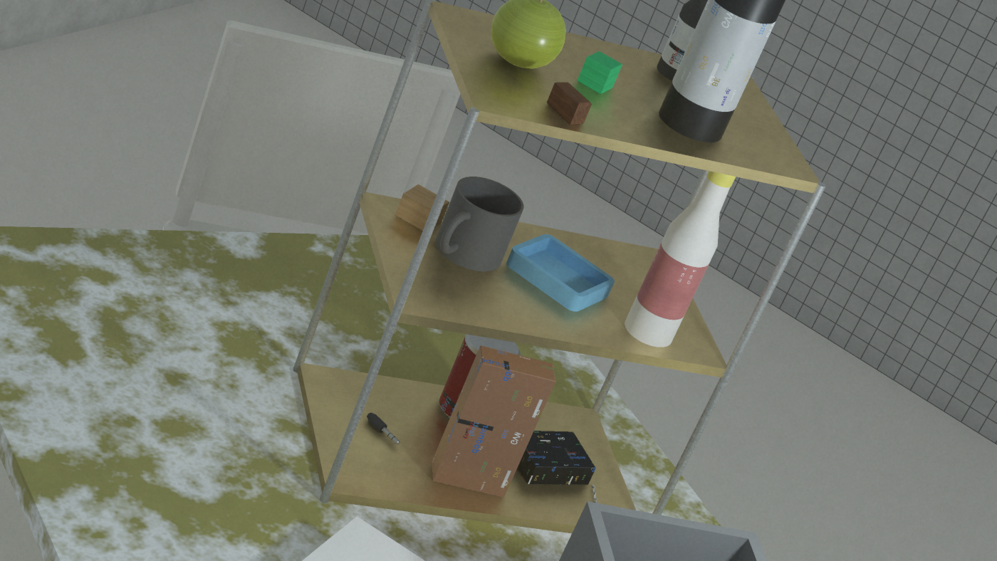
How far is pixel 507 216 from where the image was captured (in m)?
2.217

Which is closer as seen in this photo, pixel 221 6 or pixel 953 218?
pixel 953 218

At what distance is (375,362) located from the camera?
214.0 cm

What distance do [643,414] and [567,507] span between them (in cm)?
188.1

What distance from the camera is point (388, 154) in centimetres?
336.0

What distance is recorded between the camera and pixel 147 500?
213.7 centimetres

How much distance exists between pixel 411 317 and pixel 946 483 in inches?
103.42

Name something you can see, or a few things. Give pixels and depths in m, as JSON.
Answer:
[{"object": "tray", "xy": [560, 272], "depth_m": 2.310}]

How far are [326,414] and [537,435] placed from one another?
0.890ft

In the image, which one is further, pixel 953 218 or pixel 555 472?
pixel 953 218

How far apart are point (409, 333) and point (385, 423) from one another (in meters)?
0.262

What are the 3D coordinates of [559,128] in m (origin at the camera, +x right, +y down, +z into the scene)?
(0.064, -0.160, 2.020)

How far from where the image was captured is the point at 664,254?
219.8 centimetres

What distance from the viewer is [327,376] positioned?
2434mm

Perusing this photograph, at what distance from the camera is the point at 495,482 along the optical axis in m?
2.335

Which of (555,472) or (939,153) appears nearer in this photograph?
(555,472)

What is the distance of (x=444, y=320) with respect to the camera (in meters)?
2.133

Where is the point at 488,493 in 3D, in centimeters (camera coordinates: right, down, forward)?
(-1.2, 26.0, 234.3)
